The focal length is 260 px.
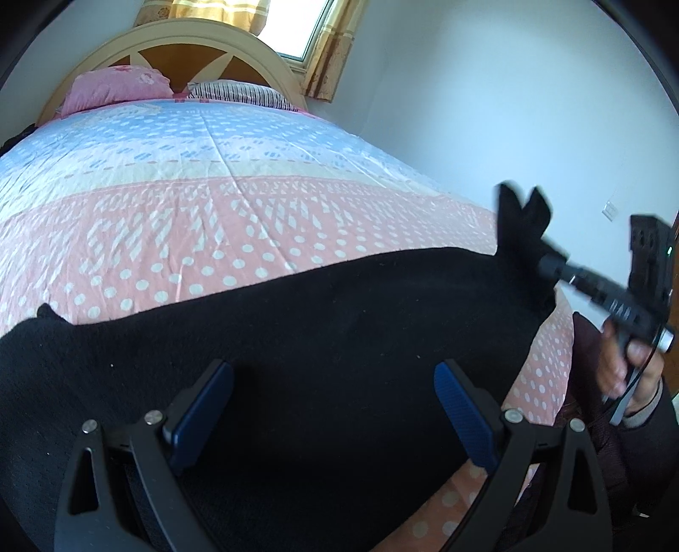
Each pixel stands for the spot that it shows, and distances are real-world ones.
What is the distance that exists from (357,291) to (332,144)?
2.120ft

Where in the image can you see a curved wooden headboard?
(178, 38)

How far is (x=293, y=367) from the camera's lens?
0.405ft

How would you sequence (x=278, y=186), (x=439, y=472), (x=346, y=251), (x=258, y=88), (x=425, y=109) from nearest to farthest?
(x=439, y=472)
(x=346, y=251)
(x=278, y=186)
(x=258, y=88)
(x=425, y=109)

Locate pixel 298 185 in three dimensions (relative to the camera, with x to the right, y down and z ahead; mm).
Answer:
(-45, -141, 329)

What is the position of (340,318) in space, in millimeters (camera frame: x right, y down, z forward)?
(5, 17, 156)

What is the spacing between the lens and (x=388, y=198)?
0.406m

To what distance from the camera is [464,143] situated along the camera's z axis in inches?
52.94

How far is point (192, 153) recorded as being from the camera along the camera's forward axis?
12.47 inches

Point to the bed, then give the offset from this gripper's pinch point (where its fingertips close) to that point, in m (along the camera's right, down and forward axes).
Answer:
[211,169], offset (-0.159, -0.195, 0.161)

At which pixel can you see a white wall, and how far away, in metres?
[487, 106], 1.118 metres

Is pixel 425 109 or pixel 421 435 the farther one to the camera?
pixel 425 109

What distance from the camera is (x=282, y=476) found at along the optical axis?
3.36 inches

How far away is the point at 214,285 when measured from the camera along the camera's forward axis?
0.160m

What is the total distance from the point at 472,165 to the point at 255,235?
166.9 centimetres

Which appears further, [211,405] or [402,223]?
[402,223]

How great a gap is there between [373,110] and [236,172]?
82.95 inches

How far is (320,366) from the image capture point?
0.421 ft

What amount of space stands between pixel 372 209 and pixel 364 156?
0.422 metres

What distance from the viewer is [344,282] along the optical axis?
0.581 feet
